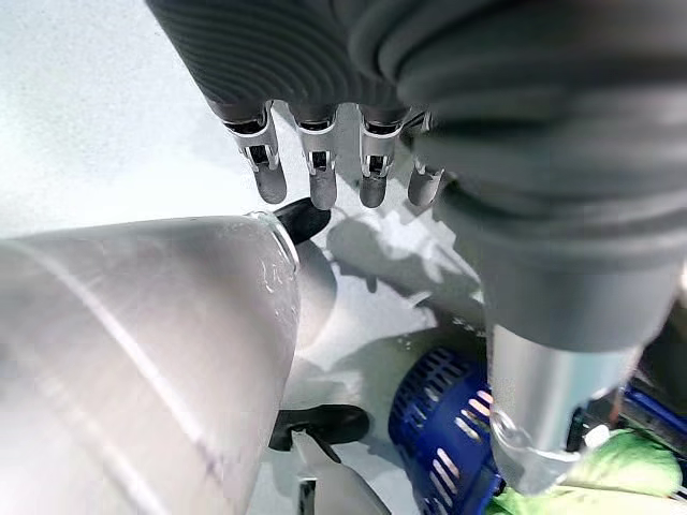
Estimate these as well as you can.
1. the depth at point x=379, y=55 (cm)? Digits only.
5.2
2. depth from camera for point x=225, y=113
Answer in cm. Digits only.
10.5
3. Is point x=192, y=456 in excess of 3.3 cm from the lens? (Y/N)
Y
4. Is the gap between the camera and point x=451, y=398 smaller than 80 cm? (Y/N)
Y
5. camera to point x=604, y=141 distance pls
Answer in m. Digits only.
0.042
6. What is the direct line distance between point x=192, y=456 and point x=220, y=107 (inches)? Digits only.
3.6
